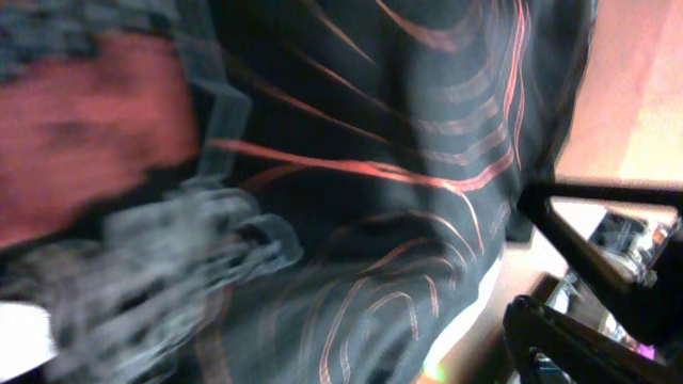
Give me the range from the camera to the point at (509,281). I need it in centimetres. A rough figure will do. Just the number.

31

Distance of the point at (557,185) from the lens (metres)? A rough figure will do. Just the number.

0.17

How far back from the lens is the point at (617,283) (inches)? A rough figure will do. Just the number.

5

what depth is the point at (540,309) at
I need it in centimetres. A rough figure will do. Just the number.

8

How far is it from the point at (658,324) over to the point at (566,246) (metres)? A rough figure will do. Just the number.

0.04

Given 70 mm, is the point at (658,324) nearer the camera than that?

No

